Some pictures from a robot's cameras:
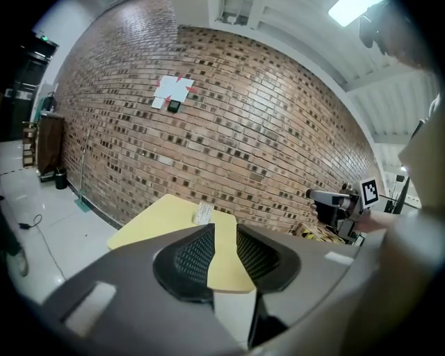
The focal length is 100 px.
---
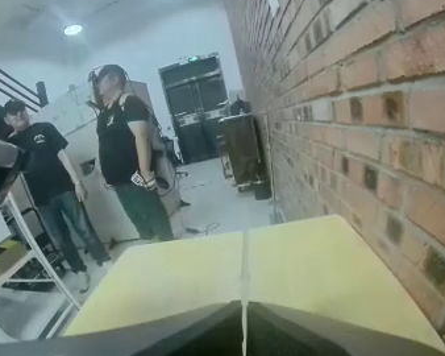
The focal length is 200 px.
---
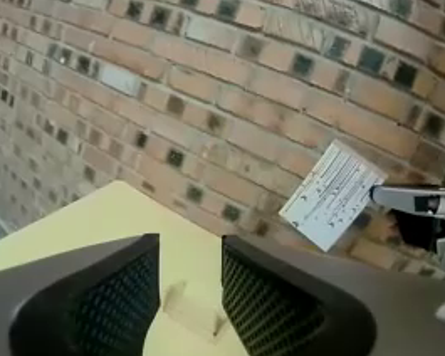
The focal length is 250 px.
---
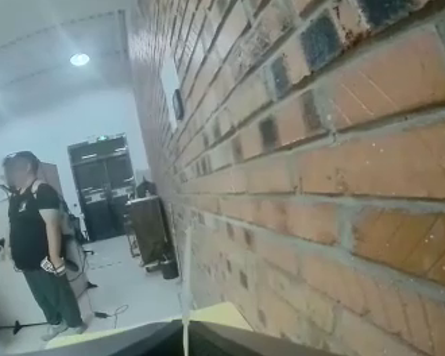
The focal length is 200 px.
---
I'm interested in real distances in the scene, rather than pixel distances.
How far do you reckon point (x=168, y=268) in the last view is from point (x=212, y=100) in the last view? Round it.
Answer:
238 cm
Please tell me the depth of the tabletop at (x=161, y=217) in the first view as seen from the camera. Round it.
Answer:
52 cm
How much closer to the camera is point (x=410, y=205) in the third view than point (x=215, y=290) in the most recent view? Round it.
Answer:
48 cm
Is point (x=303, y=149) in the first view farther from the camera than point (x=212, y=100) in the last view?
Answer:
yes
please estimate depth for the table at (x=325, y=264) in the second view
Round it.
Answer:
31 cm
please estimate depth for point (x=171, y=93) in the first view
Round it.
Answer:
66 cm
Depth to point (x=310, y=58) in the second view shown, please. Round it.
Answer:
46 cm
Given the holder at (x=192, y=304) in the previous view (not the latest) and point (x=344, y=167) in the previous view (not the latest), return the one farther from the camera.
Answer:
the holder at (x=192, y=304) in the previous view (not the latest)
